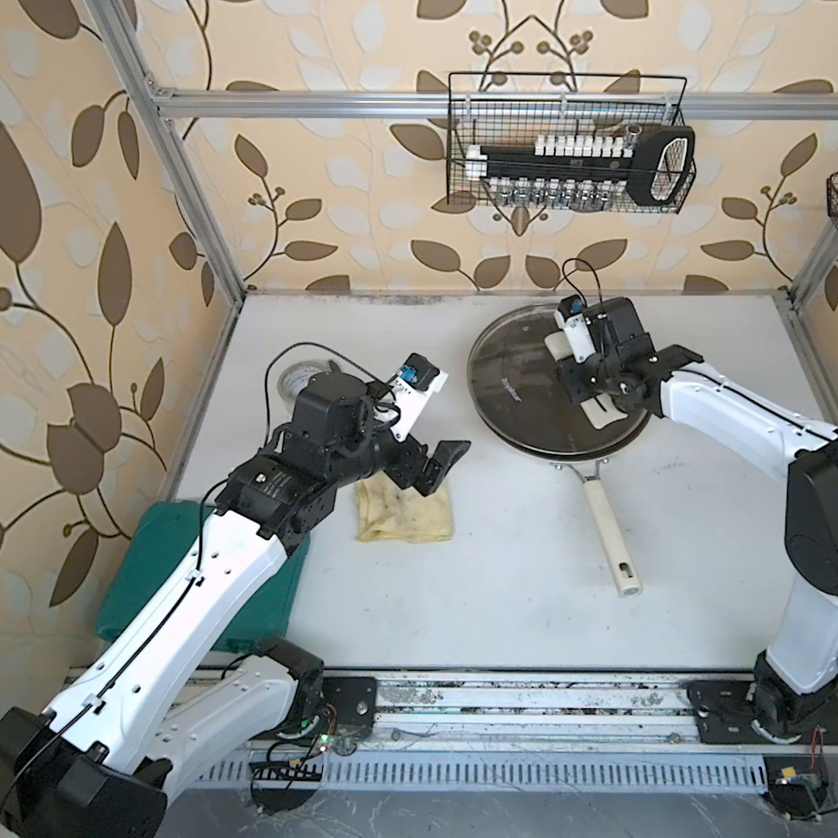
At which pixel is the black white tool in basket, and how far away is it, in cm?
(560, 167), 84.7 cm
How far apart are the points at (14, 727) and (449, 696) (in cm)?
50.1
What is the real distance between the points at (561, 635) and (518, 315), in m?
0.524
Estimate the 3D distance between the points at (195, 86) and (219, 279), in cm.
39.6
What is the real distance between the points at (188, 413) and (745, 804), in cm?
103.4
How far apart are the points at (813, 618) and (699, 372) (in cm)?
25.9
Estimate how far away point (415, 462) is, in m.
0.642
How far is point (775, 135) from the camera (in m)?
0.991
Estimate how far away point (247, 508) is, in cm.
51.3
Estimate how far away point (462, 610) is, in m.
0.839
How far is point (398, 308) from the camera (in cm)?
121.2
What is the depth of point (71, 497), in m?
0.789
